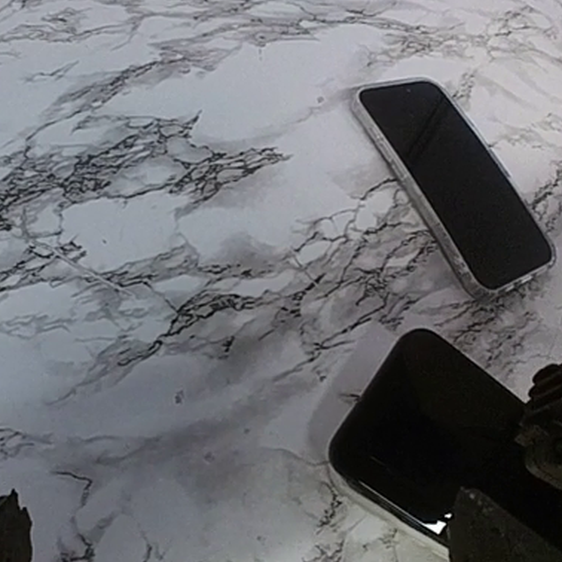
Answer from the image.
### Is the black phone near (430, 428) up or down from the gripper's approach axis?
Down

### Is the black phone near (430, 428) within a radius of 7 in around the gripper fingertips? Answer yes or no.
Yes

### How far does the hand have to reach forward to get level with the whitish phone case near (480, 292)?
5.9 in

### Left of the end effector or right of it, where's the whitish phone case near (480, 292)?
Right

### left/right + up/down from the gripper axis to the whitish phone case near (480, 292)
5.0 in to the right, 0.9 in down

